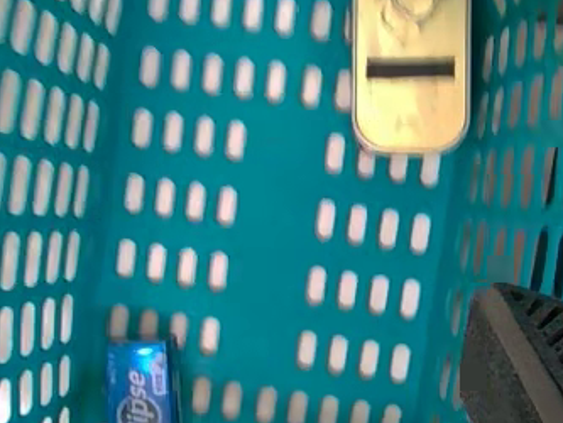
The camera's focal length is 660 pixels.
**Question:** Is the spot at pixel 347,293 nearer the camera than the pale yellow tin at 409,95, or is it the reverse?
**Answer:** pale yellow tin at 409,95

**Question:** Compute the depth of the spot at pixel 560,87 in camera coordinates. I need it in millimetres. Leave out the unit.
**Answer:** 260

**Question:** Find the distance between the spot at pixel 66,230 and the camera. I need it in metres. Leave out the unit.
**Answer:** 0.333

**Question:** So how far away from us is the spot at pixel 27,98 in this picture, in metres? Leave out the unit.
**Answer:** 0.284

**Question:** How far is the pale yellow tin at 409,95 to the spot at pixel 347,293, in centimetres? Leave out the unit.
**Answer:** 11.8

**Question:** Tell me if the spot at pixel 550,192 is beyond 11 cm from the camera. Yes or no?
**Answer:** yes

